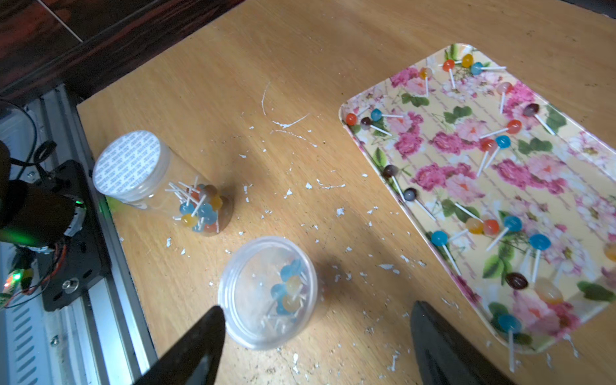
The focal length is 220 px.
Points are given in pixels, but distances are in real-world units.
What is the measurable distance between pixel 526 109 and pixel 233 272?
0.357 meters

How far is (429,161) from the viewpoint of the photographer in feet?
0.845

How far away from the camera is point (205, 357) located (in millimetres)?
83

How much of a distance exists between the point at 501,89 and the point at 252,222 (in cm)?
35.0

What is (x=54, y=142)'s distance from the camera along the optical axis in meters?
0.372

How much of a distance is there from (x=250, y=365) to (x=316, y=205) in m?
0.161

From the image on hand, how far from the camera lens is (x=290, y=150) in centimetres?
30.1

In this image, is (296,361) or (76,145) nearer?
(296,361)

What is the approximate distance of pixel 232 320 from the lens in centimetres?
11.8

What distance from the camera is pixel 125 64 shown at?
0.477 meters

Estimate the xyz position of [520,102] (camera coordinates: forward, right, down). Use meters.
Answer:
(0.266, 0.264, -0.104)

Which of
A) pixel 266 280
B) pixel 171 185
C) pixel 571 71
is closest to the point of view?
pixel 266 280

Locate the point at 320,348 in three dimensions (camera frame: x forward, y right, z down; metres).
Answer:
(0.209, 0.012, 0.135)

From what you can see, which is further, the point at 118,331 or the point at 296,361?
the point at 118,331

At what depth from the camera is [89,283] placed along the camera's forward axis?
0.856ft

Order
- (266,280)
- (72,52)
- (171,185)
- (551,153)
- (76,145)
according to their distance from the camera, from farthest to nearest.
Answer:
(72,52), (76,145), (551,153), (171,185), (266,280)

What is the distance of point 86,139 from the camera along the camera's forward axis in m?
0.375

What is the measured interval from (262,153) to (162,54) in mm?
327

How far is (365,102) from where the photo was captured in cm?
30.4

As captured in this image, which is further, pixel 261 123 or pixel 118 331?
pixel 261 123

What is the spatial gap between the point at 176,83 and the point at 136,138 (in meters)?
0.273

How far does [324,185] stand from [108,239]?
11.02 inches

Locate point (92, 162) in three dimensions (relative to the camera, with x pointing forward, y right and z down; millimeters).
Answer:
(351, -331, -44)
